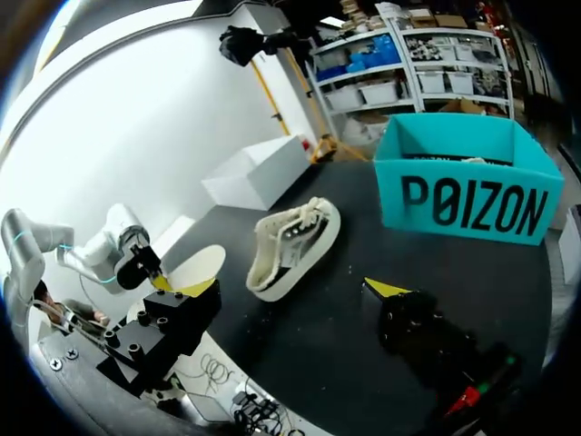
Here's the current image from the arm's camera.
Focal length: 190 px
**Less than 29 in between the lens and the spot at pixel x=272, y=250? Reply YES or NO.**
YES.

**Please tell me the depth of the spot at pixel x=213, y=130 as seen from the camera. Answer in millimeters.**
Roughly 1595 mm.

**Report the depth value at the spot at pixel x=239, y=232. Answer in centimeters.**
Estimated at 59.8 cm.

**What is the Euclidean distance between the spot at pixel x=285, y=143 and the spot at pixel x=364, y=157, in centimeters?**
173.8 cm or so.

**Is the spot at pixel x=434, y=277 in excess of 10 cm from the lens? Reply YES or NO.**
YES.

